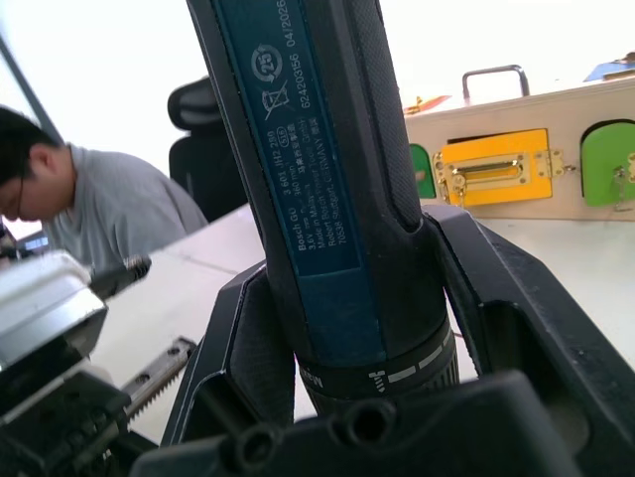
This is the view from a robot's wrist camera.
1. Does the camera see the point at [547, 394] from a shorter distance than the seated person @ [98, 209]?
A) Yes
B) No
A
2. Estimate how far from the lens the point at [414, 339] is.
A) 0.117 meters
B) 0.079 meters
B
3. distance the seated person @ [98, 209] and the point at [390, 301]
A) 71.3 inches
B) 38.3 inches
B
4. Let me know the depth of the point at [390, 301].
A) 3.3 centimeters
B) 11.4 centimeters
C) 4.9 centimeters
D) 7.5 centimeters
D
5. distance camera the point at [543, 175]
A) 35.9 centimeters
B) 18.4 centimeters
A
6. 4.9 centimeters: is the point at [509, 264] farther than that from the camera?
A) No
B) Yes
B
